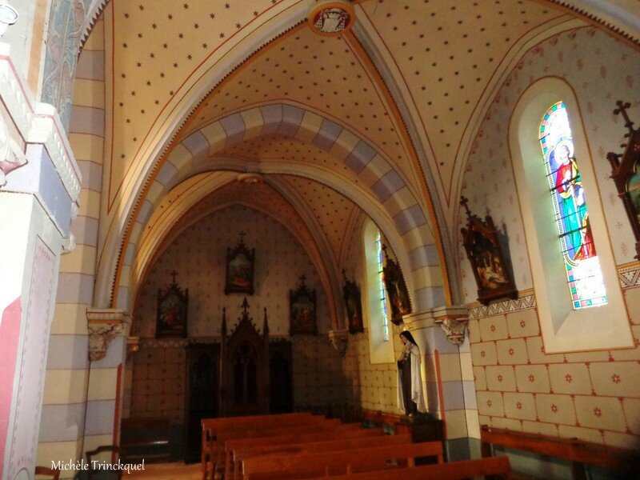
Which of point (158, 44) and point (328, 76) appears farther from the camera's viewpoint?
point (328, 76)

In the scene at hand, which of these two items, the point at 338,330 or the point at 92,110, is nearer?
the point at 92,110

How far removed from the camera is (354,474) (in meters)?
4.00

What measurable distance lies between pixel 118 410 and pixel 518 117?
283 inches

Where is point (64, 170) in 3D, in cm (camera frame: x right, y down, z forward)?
(-155, -42, 289)

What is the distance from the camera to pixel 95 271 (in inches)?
265

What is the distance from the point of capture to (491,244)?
289 inches

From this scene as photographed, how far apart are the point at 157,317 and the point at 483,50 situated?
32.7 ft

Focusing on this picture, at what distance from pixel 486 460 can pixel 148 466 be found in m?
8.54

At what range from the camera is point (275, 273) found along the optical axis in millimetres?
13984

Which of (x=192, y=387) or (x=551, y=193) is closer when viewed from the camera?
(x=551, y=193)

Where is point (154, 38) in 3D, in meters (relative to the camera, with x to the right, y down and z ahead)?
(-2.18, -2.64, 6.27)

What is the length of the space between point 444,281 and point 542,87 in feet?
11.3

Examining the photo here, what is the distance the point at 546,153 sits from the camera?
273 inches

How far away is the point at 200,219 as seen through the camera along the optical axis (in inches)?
539

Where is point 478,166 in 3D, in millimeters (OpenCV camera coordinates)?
(2655, -1224, 7984)

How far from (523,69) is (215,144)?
199 inches

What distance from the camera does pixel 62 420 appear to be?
5.91m

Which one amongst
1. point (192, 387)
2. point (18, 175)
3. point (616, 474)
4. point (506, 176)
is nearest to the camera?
point (18, 175)

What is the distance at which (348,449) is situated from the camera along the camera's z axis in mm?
5395

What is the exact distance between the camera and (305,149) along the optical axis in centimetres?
996

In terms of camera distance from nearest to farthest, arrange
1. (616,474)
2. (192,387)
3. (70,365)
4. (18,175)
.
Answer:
(18,175) < (616,474) < (70,365) < (192,387)

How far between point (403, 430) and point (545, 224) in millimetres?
3632
